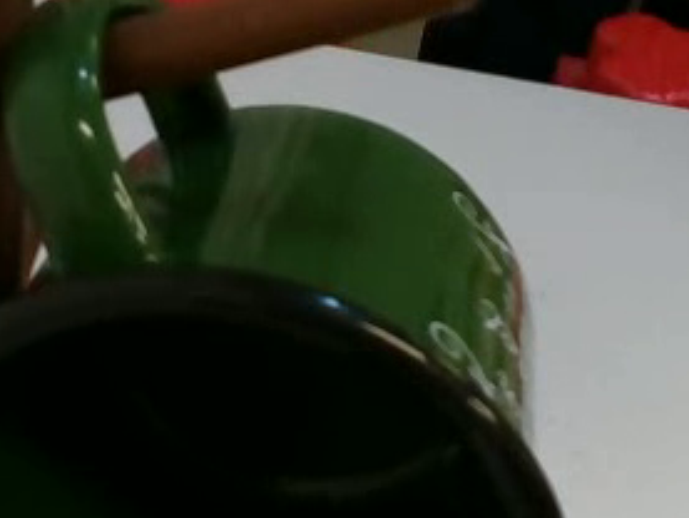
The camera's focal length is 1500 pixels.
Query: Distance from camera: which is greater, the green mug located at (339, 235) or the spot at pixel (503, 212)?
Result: The spot at pixel (503, 212), I'd say.
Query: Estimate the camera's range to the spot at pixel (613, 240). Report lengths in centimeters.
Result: I'd estimate 70.7 centimeters.
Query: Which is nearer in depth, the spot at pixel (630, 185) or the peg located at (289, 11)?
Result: The closer one is the peg located at (289, 11).
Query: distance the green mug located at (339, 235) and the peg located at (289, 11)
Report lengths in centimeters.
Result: Around 3.2 centimeters, point to point.
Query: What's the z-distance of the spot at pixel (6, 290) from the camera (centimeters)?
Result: 21.3 centimeters from the camera.
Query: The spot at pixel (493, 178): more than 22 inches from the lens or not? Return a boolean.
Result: true
